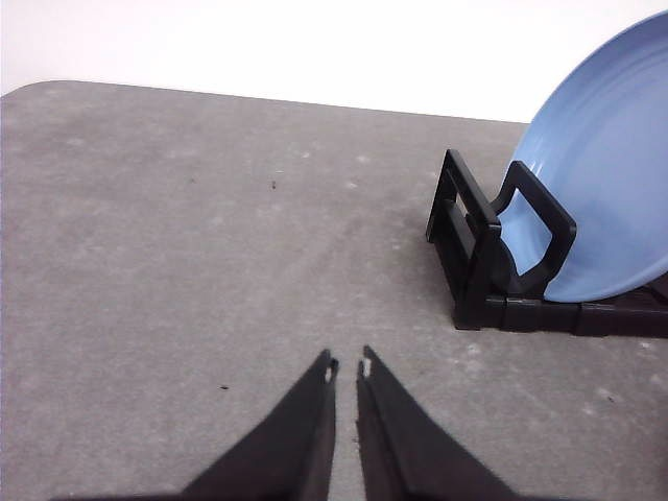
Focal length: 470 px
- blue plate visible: Y
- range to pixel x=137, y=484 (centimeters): 20.5
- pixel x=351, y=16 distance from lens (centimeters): 64.4
